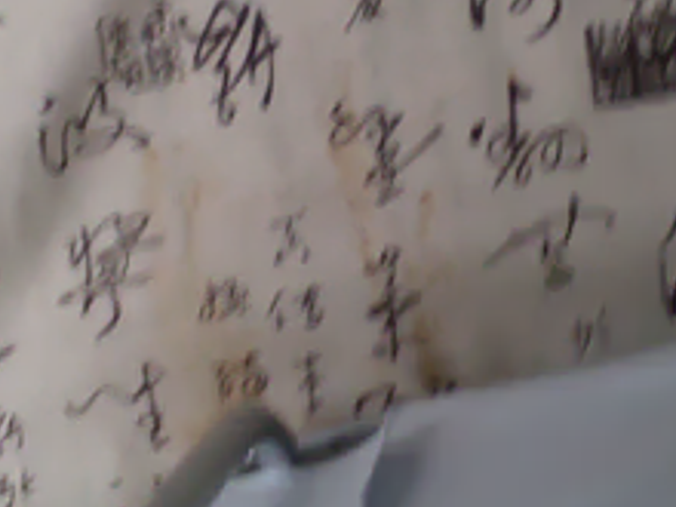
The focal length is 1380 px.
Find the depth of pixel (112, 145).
49.0 centimeters
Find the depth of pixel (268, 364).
49.6 centimeters
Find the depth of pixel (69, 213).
49.7 centimeters
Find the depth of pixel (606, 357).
47.4 centimeters
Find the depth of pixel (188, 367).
50.1 centimeters
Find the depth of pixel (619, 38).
45.3 centimeters
